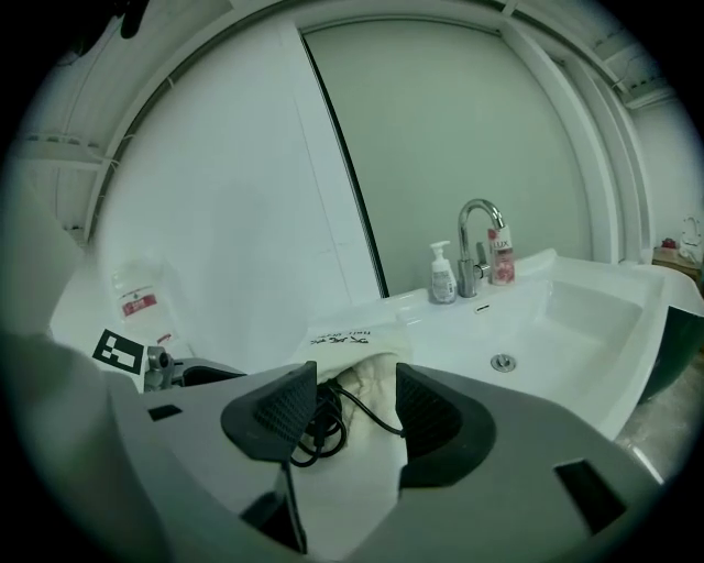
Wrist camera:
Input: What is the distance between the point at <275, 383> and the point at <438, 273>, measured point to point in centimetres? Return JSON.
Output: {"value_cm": 43.7}
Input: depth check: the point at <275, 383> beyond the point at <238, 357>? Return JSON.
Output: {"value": false}
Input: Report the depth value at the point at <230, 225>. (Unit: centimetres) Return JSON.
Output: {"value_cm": 52.2}
